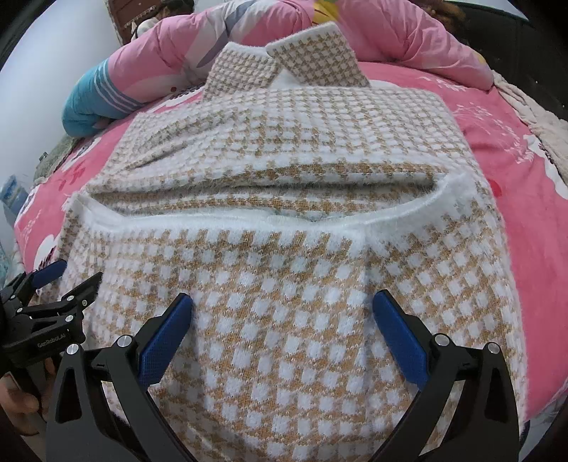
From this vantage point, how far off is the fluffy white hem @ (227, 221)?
11.4 cm.
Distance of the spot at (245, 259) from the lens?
10.7 cm.
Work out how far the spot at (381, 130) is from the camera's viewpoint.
14.9 cm.
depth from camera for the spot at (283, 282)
10.1 cm.
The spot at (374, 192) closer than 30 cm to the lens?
Yes.
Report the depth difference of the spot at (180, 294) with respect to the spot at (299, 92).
-9.2 cm.
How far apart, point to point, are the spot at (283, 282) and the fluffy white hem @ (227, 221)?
4.3 cm.
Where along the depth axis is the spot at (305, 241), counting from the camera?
10.3 cm.
